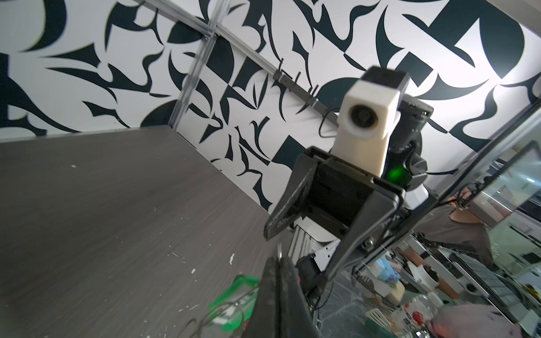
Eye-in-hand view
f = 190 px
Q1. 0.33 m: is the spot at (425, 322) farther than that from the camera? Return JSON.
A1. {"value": true}

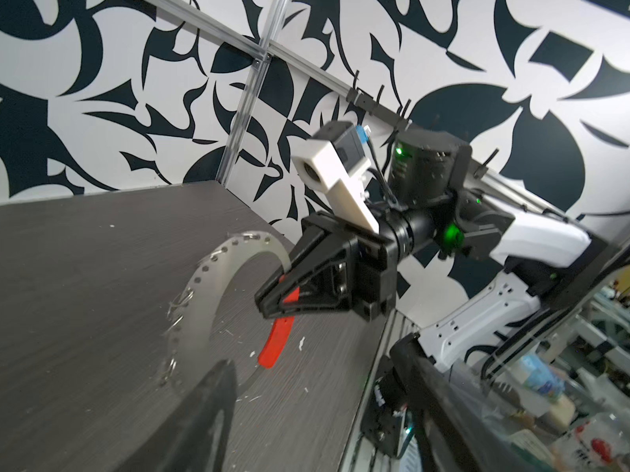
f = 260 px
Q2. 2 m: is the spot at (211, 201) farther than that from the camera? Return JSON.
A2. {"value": false}

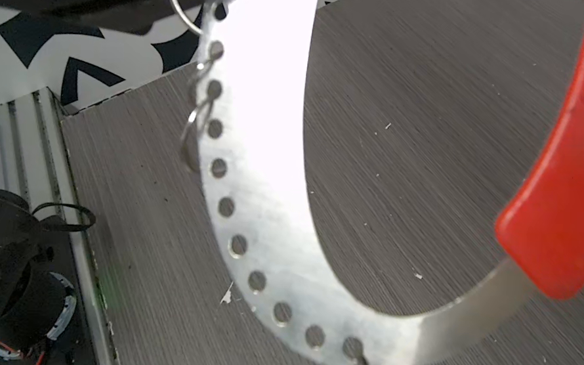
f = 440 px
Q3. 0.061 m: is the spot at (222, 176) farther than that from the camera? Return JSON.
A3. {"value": true}

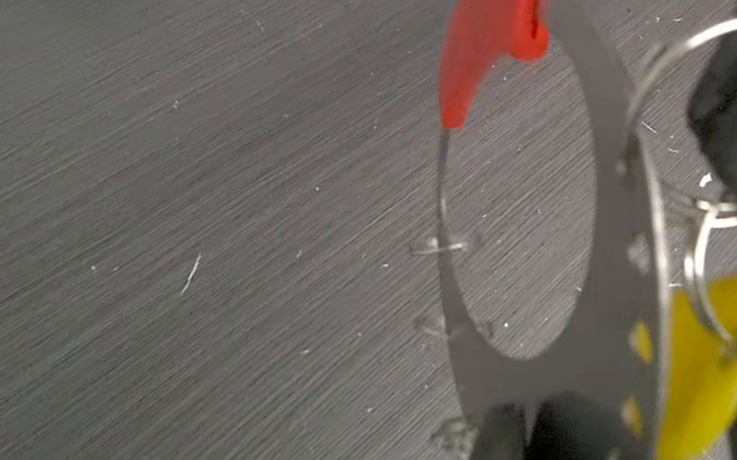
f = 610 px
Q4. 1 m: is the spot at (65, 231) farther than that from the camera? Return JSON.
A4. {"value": false}

